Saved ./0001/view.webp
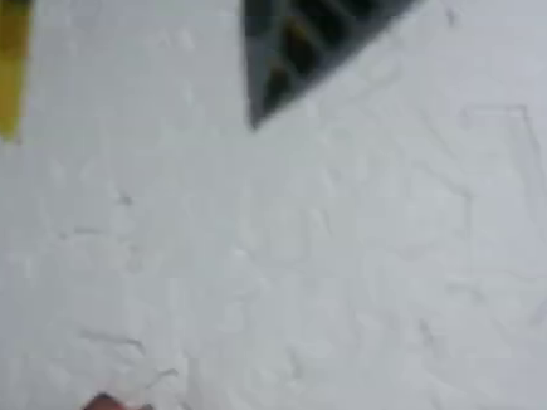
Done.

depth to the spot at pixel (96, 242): 0.211 meters.
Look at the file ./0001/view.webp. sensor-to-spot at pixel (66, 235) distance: 0.211 meters.
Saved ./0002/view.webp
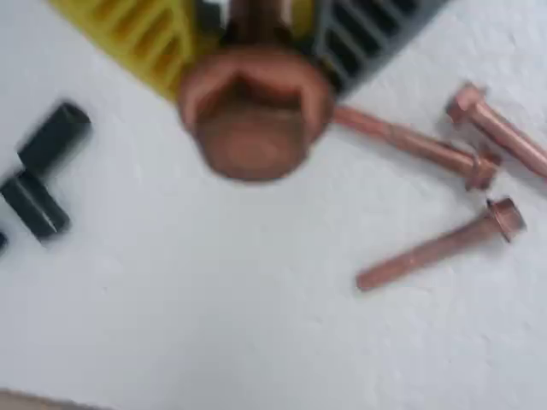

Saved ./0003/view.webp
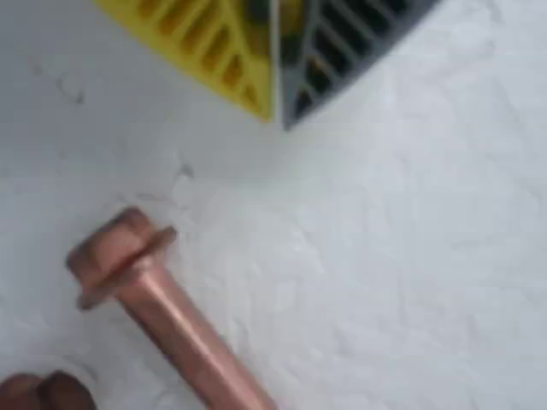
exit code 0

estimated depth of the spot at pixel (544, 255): 0.148 meters.
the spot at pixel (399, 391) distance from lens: 0.140 meters.
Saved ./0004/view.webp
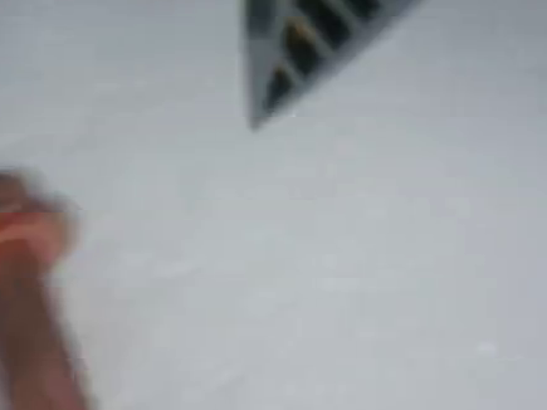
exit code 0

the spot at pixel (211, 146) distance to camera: 0.161 meters.
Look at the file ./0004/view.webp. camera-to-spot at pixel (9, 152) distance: 0.160 meters.
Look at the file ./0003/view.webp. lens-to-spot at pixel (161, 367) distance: 0.145 meters.
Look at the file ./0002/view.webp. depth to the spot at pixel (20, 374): 0.274 meters.
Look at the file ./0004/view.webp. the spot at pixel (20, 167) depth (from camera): 0.162 meters.
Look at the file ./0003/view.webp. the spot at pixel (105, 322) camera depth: 0.148 meters.
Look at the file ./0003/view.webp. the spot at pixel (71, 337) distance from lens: 0.147 meters.
